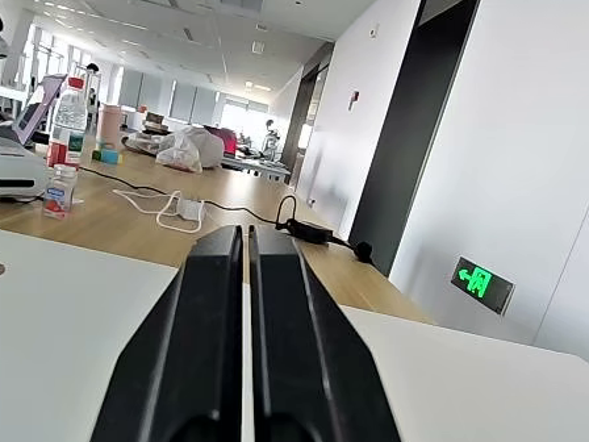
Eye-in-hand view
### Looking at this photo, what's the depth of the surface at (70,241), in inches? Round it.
20 in

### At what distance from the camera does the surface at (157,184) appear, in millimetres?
1020 mm

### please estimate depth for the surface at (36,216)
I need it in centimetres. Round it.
56 cm

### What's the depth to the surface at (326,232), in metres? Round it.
0.90 m

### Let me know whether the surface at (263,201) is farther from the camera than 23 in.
yes

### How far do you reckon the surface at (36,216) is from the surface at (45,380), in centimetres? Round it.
39 cm

